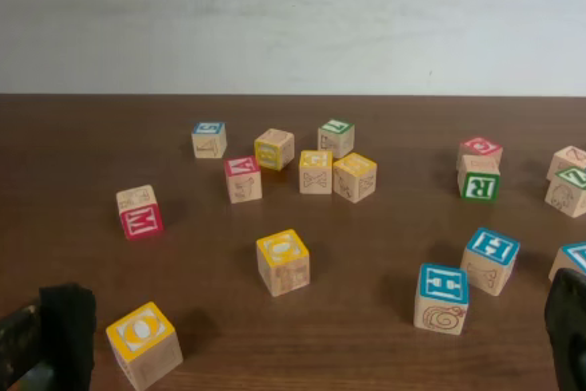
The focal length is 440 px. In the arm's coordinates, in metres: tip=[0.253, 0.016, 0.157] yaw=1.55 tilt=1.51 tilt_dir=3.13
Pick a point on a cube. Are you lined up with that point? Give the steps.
Cube: pixel (141, 335)
Spot straight below the gripper: below the image
Error right in the image ~ -0.097 m
Error up in the image ~ 0.100 m
Image right, in the arm's axes = (cos(yaw), sin(yaw)) = (cos(1.55), sin(1.55)) = (0.021, 1.000)
Image up, in the arm's axes = (-sin(yaw), cos(yaw)) = (-1.000, 0.021)
Move = error right * image right + error up * image up = -0.097 * (0.021, 1.000) + 0.100 * (-1.000, 0.021) = (-0.102, -0.095) m
New position = tip + move = (0.253, 0.016) + (-0.102, -0.095) = (0.151, -0.079) m
Length of the move = sqrt((-0.102)**2 + (-0.095)**2) = 0.139 m
Lined up (within 0.02 m)? 0.139 >= 0.02, so no
